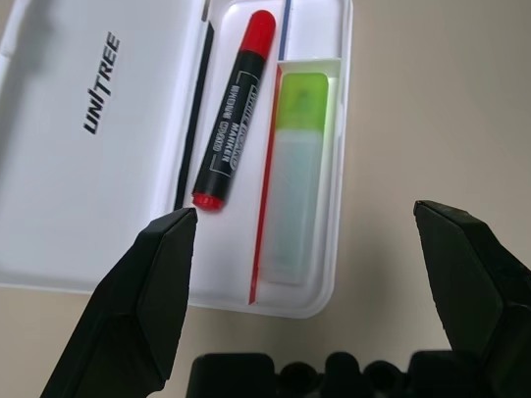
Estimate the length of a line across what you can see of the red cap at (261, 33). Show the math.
Physical size ≈ 1.6 cm
Edges: (246, 29), (273, 37)
Apparent size = √((273 − 246)² + (37 − 29)²) = 28 px
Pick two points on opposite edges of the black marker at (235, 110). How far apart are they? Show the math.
Physical size ≈ 1.7 cm
Edges: (221, 106), (251, 115)
Apparent size = √((251 − 221)² + (115 − 106)²) = 31 px
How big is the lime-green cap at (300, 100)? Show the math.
Physical size ≈ 2.6 cm
Edges: (279, 100), (326, 102)
Apparent size = √((326 − 279)² + (102 − 100)²) = 47 px
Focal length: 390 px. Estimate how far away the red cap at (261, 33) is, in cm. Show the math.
Depth = focal length × physical size ÷ apparent size = 390 × 1.6 ÷ 28 = 22.3 cm
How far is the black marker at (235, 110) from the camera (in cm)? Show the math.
Depth = focal length × physical size ÷ apparent size = 390 × 1.7 ÷ 31 = 21.4 cm
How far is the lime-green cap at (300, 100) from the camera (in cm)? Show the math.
Depth = focal length × physical size ÷ apparent size = 390 × 2.6 ÷ 47 = 21.6 cm
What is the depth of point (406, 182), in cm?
19.9
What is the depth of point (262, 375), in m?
0.063
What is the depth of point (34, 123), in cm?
16.3
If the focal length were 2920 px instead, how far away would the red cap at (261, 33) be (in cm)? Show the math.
Depth = focal length × physical size ÷ apparent size = 2920 × 1.6 ÷ 28 = 166.9 cm
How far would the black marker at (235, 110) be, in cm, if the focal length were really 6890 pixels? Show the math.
Depth = focal length × physical size ÷ apparent size = 6890 × 1.7 ÷ 31 = 377.8 cm
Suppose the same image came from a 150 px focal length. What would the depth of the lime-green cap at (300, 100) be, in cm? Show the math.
Depth = focal length × physical size ÷ apparent size = 150 × 2.6 ÷ 47 = 8.3 cm
